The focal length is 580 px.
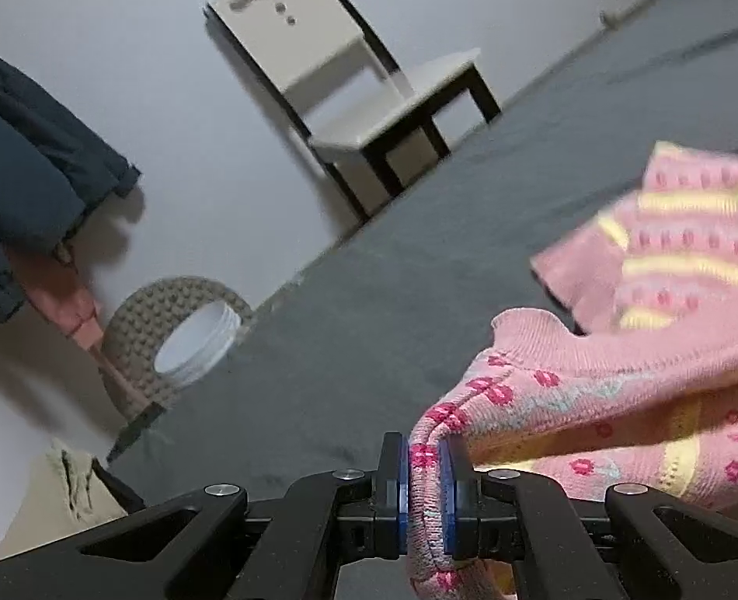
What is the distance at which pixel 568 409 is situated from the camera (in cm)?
14.0

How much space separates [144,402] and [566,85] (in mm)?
1343

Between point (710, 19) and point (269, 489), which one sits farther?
point (710, 19)

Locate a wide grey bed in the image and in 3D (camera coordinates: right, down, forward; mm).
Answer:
(580,175), at (178, -107, 470)

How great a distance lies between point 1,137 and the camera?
1.10m

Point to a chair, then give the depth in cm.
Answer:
(363, 81), 167.6 cm

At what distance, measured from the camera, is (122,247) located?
1.57 metres

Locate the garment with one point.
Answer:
[736, 330]

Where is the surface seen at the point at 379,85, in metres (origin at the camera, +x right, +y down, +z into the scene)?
(0.023, -0.646, 1.692)

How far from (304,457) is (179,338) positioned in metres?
1.12

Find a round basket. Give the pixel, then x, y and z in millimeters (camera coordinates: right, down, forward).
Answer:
(176, 338), at (-490, 96, 1440)

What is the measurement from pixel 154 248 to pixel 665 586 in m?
1.69

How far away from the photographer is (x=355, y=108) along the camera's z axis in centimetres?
160.5

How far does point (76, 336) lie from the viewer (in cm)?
128.1

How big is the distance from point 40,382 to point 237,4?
114.2cm

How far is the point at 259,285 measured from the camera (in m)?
1.76

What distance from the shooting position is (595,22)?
2114 mm

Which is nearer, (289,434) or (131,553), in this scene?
(131,553)

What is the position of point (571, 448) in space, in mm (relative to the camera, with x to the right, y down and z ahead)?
(53, 40, 146)

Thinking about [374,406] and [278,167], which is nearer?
[374,406]

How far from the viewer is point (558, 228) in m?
0.43
